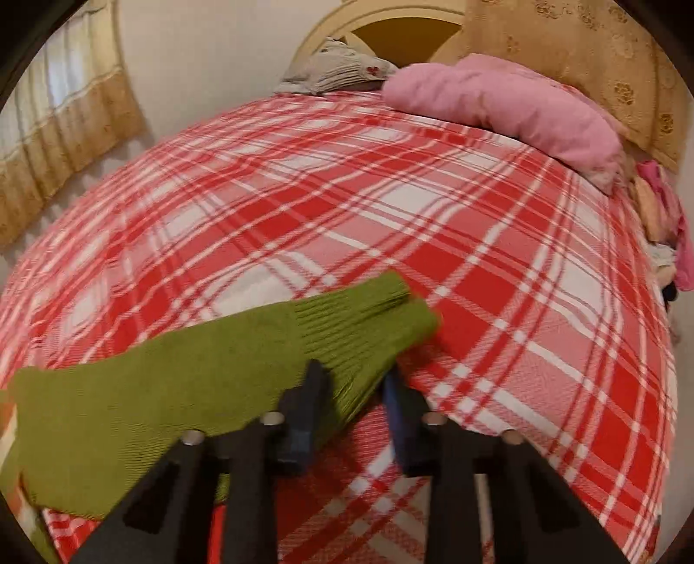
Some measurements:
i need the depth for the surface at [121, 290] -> roughly 200 millimetres
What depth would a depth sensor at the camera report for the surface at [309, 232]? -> roughly 217 millimetres
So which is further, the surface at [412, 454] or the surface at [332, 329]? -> the surface at [332, 329]
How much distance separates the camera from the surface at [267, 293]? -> roughly 176 millimetres
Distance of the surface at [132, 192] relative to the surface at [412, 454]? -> roughly 650 millimetres
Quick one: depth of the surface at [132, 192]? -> roughly 398 millimetres
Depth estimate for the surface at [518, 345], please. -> roughly 126 millimetres
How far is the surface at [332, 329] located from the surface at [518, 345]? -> roughly 103 millimetres
